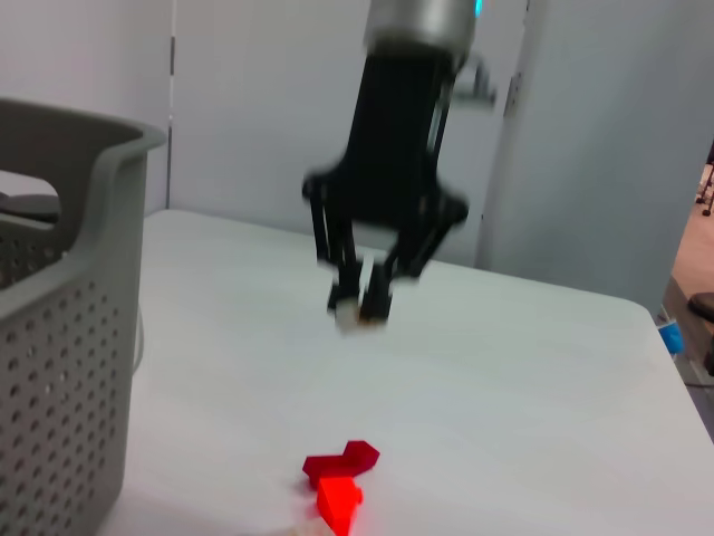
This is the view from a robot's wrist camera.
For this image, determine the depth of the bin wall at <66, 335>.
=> Approx. 26.3 cm.
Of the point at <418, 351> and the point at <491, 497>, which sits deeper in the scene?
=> The point at <418, 351>.
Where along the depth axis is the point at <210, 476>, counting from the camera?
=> Approx. 39.1 cm.
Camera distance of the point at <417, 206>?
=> Approx. 31.7 cm.
